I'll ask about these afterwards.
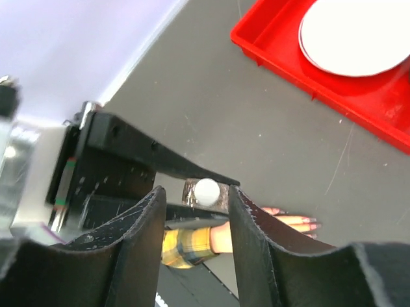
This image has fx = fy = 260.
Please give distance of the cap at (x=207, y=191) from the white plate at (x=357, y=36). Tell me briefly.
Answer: Around 20.6 in, point to point.
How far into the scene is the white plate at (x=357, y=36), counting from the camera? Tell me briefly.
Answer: Roughly 20.1 in from the viewpoint.
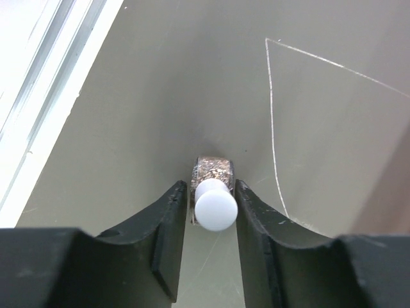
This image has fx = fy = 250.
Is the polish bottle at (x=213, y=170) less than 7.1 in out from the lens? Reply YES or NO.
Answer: YES
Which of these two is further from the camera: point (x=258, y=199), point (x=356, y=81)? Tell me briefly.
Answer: Farther: point (x=356, y=81)
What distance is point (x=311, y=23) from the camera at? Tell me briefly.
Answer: Maybe 6.1 in.
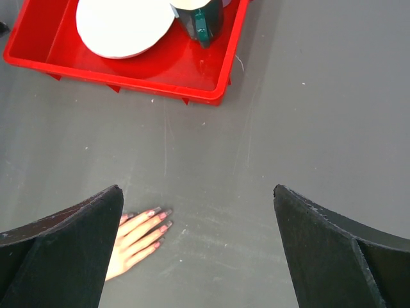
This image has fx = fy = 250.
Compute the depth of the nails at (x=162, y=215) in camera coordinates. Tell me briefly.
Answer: Looks like 16.8 in.
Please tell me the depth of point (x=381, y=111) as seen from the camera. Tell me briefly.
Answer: Approximately 15.9 in.
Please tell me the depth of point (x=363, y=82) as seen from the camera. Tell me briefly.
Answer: Close to 16.4 in.
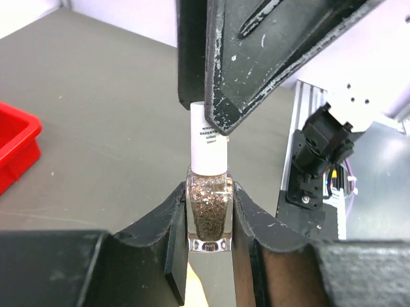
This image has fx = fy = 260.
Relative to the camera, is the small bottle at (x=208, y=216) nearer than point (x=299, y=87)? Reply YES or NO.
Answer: YES
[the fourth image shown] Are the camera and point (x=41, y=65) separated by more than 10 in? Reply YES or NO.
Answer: YES
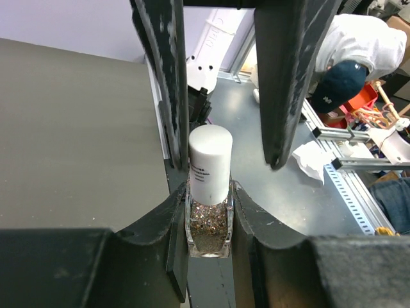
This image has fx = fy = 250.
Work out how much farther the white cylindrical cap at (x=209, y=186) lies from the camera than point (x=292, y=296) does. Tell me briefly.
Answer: 1.9 in.
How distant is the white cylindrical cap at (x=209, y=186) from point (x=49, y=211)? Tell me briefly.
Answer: Approximately 15.3 in.
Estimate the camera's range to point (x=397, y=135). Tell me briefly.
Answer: That's 33.4 in.
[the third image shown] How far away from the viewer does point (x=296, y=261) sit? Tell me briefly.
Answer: 4.5 in, roughly.
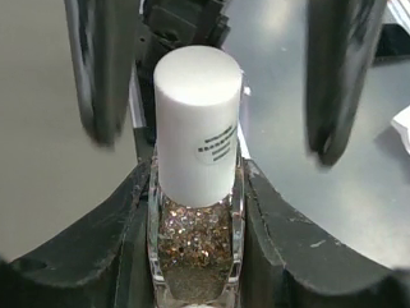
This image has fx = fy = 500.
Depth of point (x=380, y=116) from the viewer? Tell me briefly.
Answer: 27.2 in.
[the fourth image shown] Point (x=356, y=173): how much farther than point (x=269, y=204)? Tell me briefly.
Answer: Around 3.6 in deeper.
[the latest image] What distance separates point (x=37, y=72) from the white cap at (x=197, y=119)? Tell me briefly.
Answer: The distance is about 19.2 in.
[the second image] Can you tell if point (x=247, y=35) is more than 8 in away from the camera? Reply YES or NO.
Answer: NO
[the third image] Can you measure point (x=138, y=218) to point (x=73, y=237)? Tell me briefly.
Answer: Straight line: 13.5 in.
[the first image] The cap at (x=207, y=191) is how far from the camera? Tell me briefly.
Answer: Estimated at 7.0 in.
